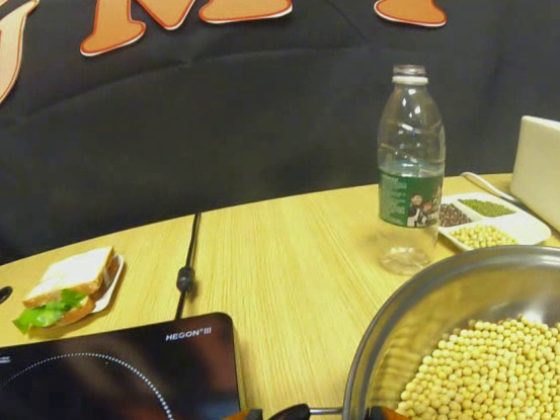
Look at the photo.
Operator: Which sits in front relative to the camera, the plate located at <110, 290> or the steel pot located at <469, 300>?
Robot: The steel pot, I think.
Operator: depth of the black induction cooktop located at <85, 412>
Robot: Maybe 14.3 centimeters.
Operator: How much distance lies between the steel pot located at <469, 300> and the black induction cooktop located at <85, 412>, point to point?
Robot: Around 29.2 centimeters, point to point.
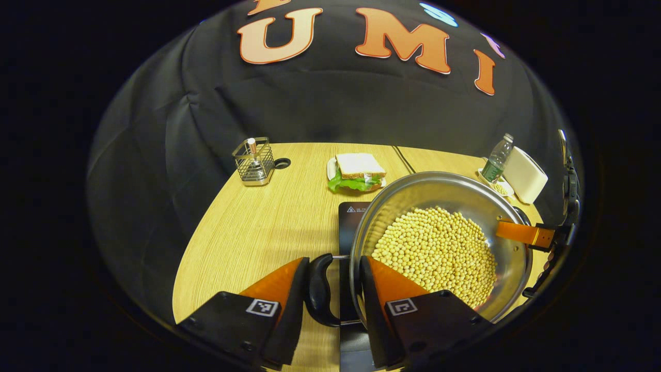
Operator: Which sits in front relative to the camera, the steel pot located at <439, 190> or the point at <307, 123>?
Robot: The steel pot located at <439, 190>, I think.
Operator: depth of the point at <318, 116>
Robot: Maybe 50.1 centimeters.
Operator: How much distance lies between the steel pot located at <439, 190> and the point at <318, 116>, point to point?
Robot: Around 45.1 centimeters, point to point.
